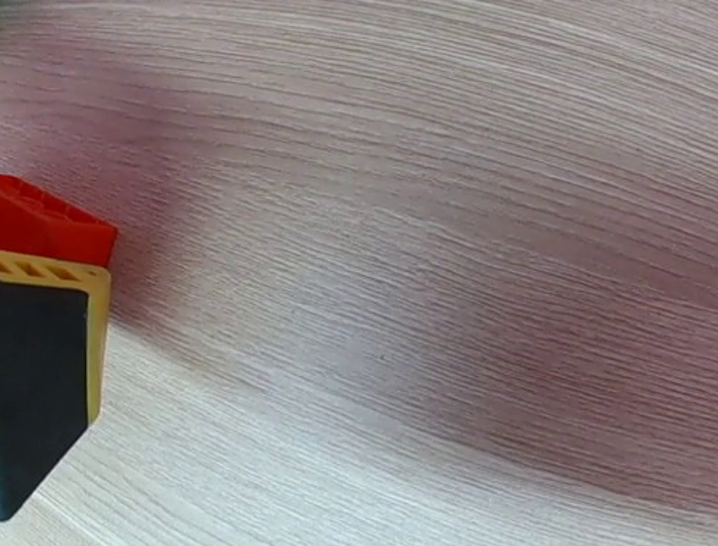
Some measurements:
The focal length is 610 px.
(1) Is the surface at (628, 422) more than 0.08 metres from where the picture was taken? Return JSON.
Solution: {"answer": true}
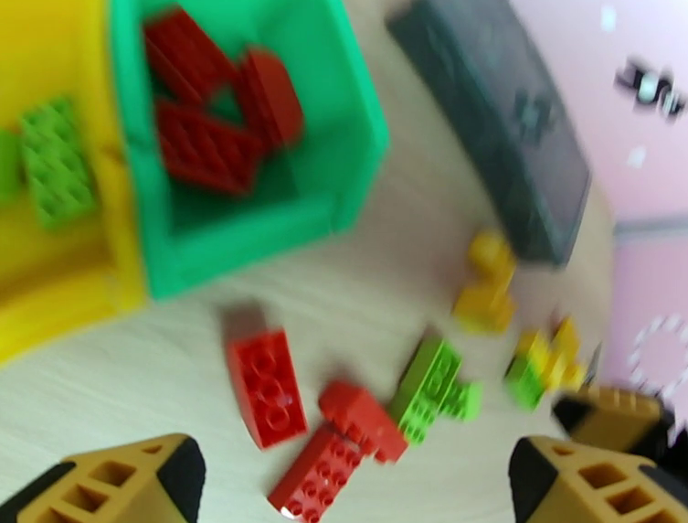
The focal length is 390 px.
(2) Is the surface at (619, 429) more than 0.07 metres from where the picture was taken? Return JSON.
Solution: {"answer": true}
